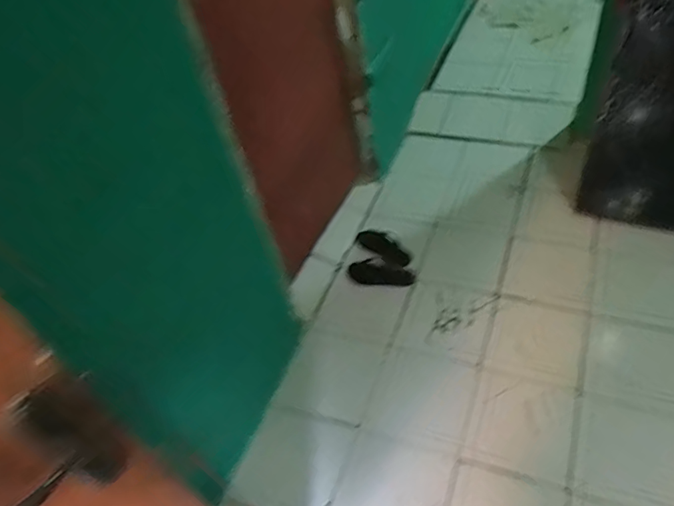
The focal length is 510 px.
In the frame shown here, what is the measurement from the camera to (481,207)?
2118 mm

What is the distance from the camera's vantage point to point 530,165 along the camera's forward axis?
2.218 metres

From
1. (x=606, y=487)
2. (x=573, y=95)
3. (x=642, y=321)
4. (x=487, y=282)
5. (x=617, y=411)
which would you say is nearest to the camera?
(x=606, y=487)

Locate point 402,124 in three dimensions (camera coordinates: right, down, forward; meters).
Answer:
(0.324, -0.618, 2.468)

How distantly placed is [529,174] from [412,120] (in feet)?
2.141

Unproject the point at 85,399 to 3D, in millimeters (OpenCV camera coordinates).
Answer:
(-226, 133, 482)

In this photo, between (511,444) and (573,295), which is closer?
(511,444)

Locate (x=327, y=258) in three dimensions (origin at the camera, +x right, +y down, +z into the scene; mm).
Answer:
(-31, 22, 2018)

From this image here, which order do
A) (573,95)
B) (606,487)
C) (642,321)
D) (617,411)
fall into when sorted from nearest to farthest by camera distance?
1. (606,487)
2. (617,411)
3. (642,321)
4. (573,95)

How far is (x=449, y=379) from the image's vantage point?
1560 mm

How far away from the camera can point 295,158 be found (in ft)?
6.368

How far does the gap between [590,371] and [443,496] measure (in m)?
0.600

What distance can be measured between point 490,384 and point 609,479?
0.401 metres

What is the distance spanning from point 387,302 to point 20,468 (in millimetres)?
1437

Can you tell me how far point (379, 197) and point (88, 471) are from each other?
183.3 cm

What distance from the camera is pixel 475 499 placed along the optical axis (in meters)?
1.316

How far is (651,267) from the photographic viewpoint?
68.72 inches

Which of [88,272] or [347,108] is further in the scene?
[347,108]

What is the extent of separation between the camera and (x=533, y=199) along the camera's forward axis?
2.047 meters

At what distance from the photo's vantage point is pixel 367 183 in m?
2.270

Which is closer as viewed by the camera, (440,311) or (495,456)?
(495,456)

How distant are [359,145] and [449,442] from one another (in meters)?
1.236

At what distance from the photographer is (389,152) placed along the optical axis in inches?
95.51
